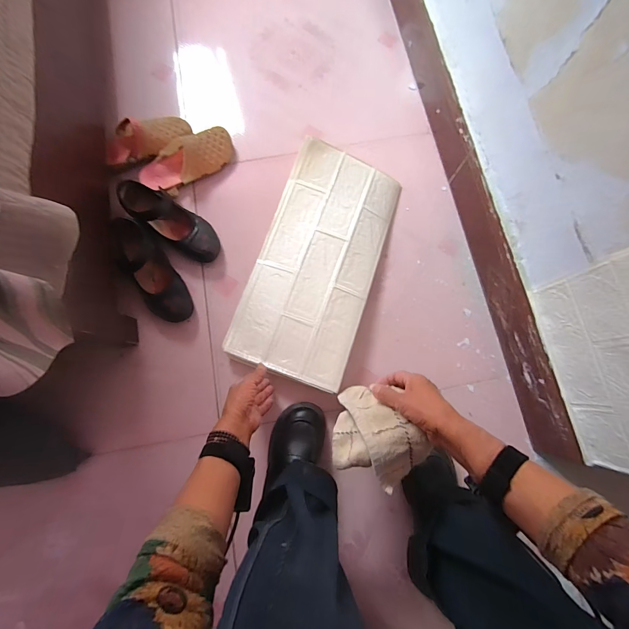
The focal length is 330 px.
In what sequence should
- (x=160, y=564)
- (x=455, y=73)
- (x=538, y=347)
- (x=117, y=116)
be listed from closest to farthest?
(x=160, y=564), (x=538, y=347), (x=455, y=73), (x=117, y=116)

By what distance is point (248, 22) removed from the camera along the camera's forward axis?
868 millimetres

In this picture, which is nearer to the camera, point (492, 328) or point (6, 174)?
point (6, 174)

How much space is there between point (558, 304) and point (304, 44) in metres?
0.879

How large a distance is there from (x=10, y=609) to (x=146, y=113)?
1.069 metres

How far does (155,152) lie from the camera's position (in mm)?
737

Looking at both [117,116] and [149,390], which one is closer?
[149,390]

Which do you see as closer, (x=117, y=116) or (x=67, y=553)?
(x=67, y=553)

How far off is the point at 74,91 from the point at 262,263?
1.784ft

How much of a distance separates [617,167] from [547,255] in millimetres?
157

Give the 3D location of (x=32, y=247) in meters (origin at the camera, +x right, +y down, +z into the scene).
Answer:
(-0.327, -0.079, 0.373)

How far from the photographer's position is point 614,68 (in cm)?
38.8

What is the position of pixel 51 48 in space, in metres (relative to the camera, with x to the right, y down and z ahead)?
(-0.548, -0.556, 0.658)

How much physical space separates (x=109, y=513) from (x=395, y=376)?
1.996 ft

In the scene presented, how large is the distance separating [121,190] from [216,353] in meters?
0.397

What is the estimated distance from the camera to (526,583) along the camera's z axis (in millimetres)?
333

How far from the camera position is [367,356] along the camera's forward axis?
0.694 metres

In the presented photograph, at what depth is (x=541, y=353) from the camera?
0.584 m

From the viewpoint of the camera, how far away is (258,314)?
667 millimetres

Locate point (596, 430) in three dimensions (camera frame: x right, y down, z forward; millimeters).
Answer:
(430, 176, 516)

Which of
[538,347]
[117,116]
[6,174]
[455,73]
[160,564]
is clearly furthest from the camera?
[117,116]

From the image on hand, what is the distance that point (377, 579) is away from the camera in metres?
0.613

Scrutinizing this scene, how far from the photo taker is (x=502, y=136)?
0.583 meters
